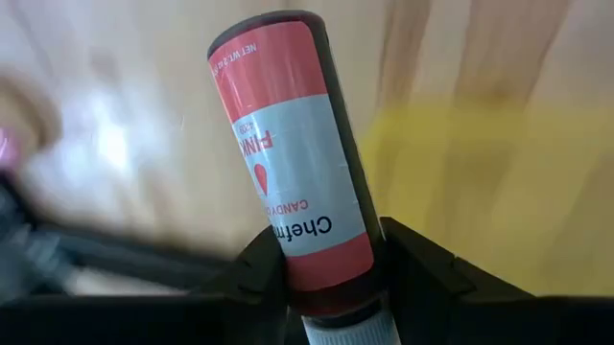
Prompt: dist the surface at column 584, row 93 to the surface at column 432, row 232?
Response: ~12.2 cm

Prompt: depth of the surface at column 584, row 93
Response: ~15.8 cm

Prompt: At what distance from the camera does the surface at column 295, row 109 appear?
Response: ~7.1 cm

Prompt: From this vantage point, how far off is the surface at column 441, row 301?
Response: ~6.4 cm

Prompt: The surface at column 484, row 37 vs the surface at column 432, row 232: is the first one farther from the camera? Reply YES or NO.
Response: NO

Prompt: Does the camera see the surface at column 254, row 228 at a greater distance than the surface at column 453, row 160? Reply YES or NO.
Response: YES

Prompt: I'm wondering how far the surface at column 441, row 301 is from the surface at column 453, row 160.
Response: ~15.2 cm

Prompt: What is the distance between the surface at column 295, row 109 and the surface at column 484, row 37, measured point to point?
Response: ~13.7 cm

